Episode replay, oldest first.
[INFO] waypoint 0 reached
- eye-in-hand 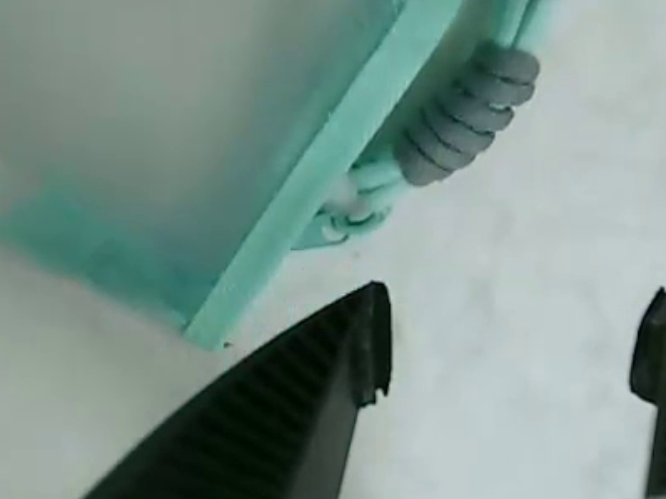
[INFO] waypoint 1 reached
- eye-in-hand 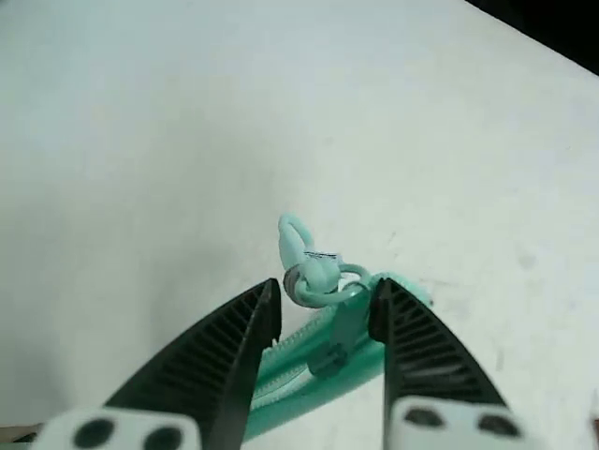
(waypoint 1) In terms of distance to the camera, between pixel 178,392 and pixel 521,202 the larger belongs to pixel 521,202.
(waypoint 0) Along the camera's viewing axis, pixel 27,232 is 8 inches out.
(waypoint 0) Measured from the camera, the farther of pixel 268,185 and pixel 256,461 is pixel 268,185.
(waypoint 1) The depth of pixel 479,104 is 14 inches.
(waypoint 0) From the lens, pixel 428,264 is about 8 inches away.
